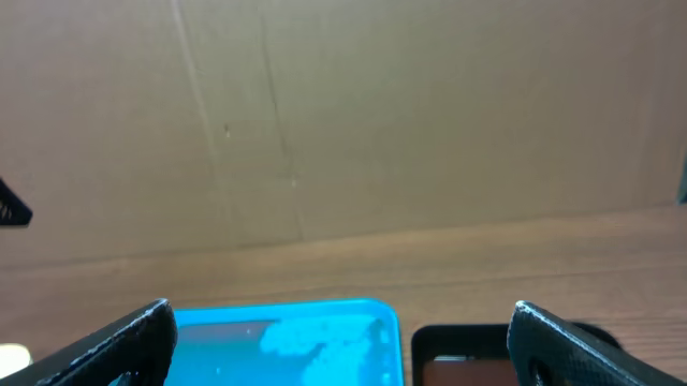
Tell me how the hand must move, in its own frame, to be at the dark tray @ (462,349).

12.7 cm to the right / 23.3 cm down / 19.4 cm forward

